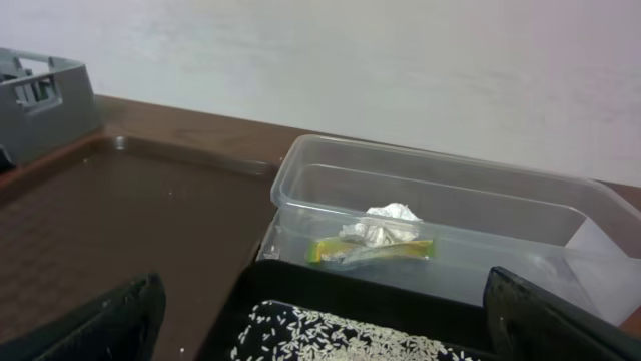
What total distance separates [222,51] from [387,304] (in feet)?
1.623

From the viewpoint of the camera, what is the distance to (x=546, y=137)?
531mm

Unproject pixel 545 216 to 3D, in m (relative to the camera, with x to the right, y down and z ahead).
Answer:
(0.244, 0.040, 0.346)

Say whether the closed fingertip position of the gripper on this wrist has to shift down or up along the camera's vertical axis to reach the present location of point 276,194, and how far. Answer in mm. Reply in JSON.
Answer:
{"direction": "up", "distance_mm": 23}

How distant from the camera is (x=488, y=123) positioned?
538 millimetres

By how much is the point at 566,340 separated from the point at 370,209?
0.278m

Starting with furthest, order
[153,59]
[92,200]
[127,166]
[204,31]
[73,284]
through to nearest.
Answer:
1. [153,59]
2. [204,31]
3. [127,166]
4. [92,200]
5. [73,284]

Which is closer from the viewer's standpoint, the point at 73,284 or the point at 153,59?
the point at 73,284

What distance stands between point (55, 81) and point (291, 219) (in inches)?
16.23

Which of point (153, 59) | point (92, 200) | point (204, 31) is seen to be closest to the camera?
point (92, 200)

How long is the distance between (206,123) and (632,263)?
57.3cm

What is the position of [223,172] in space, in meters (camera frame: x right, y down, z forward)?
(-0.130, -0.009, 0.452)

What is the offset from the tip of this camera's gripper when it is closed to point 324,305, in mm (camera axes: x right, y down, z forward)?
(5, 69, 171)

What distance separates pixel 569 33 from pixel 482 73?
0.391 ft

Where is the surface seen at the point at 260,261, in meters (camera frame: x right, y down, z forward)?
(-0.046, 0.066, 0.263)

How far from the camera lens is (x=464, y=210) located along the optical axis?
0.356 metres

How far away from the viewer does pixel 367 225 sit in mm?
282

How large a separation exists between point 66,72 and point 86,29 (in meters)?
0.195

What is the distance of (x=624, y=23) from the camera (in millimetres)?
441

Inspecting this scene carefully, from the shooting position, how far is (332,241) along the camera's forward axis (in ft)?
0.974

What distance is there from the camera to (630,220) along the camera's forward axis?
0.280 metres

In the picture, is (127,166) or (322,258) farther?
(127,166)

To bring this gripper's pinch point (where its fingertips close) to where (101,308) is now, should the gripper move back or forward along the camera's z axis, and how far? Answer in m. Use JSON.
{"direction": "back", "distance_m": 0.022}

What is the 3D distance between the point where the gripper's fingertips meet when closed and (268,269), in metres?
0.177

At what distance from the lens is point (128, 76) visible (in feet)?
2.029

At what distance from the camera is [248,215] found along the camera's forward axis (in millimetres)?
380

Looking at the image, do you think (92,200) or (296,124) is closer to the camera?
(92,200)
